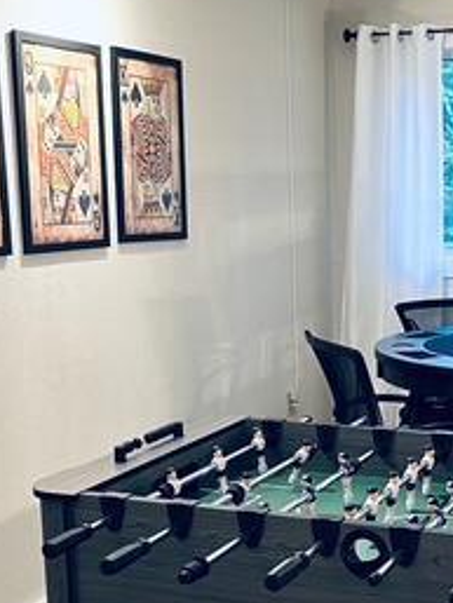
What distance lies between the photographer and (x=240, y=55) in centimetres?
477

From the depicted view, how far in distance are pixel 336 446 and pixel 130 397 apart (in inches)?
61.0

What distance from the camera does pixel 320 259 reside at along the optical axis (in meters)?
5.57

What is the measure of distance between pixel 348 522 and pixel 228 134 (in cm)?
298

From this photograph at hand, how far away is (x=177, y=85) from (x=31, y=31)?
0.87 metres

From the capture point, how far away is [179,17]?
4.31 meters

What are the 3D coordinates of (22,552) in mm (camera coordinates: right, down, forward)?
(-634, 786, 3512)

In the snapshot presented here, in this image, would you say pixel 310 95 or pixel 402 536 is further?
pixel 310 95

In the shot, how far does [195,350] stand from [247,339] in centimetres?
46

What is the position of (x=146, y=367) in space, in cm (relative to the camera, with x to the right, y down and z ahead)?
(-29, 24, 411)

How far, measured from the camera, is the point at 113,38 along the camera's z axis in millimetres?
3912

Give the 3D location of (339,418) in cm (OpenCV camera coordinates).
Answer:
(41, 43, 402)

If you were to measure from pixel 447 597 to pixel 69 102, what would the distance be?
2.31m

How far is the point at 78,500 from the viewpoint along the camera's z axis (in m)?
2.18

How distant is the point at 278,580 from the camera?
1.79 meters

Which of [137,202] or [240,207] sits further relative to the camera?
[240,207]

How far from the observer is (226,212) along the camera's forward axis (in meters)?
4.65

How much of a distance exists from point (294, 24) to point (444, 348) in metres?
1.94

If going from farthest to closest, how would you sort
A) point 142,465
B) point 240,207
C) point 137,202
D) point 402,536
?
point 240,207, point 137,202, point 142,465, point 402,536

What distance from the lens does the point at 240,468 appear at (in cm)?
256

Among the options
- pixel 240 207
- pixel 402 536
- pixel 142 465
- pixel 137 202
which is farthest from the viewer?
pixel 240 207

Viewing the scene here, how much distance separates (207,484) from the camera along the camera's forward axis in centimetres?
245

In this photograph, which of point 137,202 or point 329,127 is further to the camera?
point 329,127
